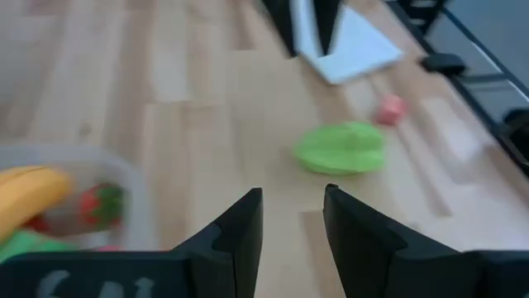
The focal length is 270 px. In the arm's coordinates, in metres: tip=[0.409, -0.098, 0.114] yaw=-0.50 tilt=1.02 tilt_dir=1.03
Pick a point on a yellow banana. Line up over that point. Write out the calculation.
Yellow banana: pixel (35, 186)
Going straight down, the gripper lands at: (270, 272)
Gap right in the image: about -0.154 m
Gap up in the image: about 0.033 m
Image right, in the arm's axes = (cos(yaw), sin(yaw)) = (cos(-0.50), sin(-0.50)) = (0.878, -0.479)
Image up, in the arm's axes = (-sin(yaw), cos(yaw)) = (0.479, 0.878)
Move = gap right * image right + gap up * image up = -0.154 * (0.878, -0.479) + 0.033 * (0.479, 0.878) = (-0.119, 0.103) m
Goal = tip + move = (0.409, -0.098) + (-0.119, 0.103) = (0.290, 0.005) m
Distance to move = sqrt((-0.119)^2 + 0.103^2) = 0.157 m
Already lined up (within 0.02 m)? 0.157 >= 0.02, so no
